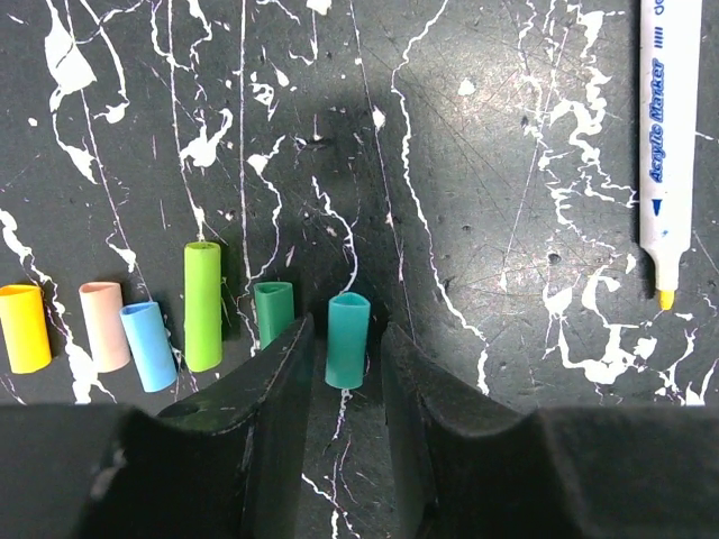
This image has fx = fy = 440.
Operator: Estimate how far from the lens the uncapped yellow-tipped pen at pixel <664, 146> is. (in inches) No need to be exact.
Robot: 5in.
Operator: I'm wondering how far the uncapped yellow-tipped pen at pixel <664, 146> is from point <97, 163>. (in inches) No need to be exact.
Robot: 7in.
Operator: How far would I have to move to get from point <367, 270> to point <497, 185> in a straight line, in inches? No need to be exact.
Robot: 2in.
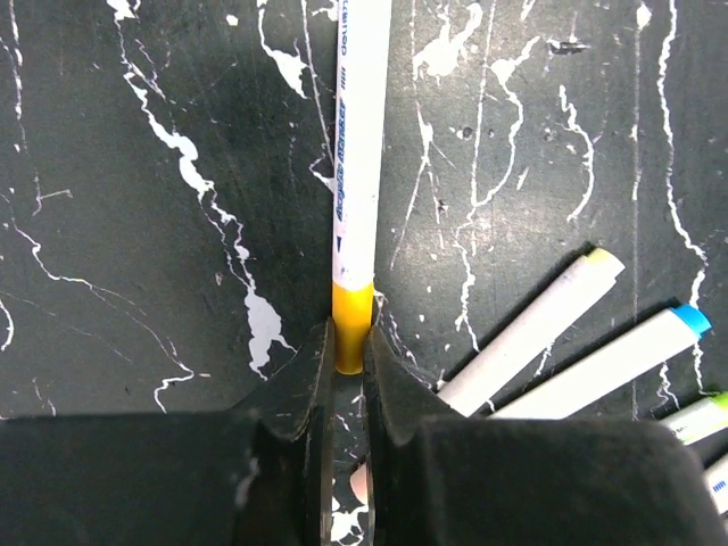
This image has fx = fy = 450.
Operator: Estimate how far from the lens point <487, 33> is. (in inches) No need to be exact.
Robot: 5in.
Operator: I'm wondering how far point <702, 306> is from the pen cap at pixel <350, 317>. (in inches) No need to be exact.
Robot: 5in.
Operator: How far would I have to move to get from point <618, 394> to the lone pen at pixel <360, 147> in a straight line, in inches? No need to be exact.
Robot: 5in.
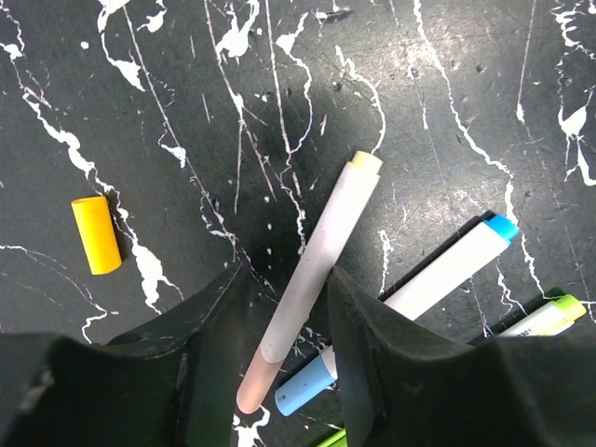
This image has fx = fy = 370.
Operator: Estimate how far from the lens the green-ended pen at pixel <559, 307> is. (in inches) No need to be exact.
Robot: 6in.
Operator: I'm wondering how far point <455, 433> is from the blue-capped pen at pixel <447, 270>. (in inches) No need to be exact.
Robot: 4in.
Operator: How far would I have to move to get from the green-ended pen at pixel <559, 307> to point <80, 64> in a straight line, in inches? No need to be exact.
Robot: 8in.
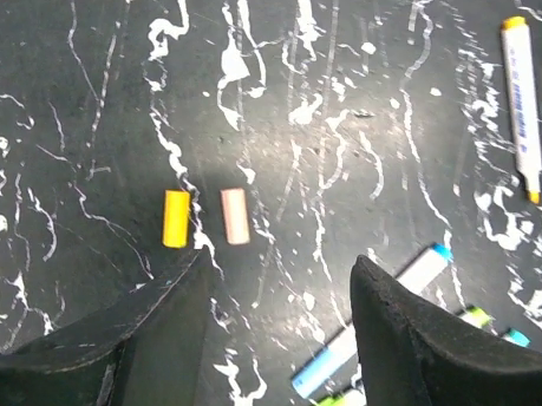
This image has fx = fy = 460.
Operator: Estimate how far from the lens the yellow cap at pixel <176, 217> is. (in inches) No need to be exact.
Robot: 10in.
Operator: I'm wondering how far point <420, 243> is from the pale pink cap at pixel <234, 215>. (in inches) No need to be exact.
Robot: 5in.
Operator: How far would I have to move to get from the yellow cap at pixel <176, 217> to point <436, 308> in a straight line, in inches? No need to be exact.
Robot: 7in.
